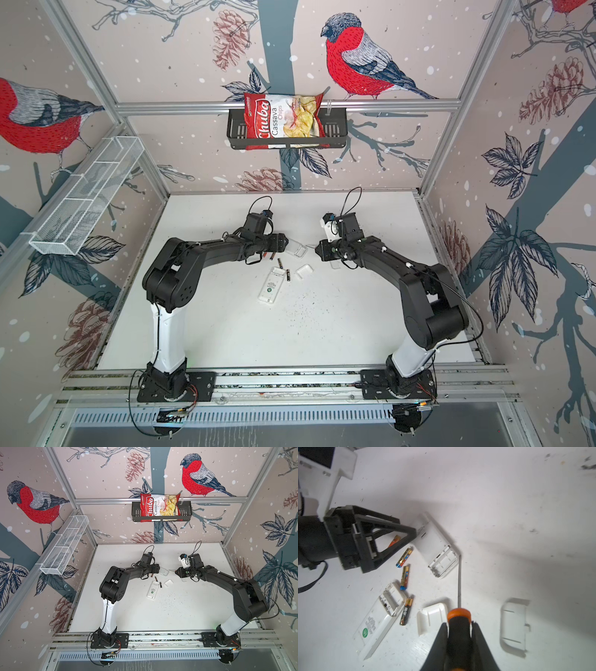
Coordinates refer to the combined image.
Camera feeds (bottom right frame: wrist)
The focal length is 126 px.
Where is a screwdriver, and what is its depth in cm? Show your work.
Pixel: (459, 614)
Opposite edges: (448, 612), (470, 612)
Apparent span = 470 - 448 = 22 px
Real span: about 1.6 cm
Distance = focal length * real span / apparent span = 126 * 1.6 / 22 = 9.2 cm
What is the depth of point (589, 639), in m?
0.133
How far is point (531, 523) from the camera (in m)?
0.186
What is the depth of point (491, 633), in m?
0.169
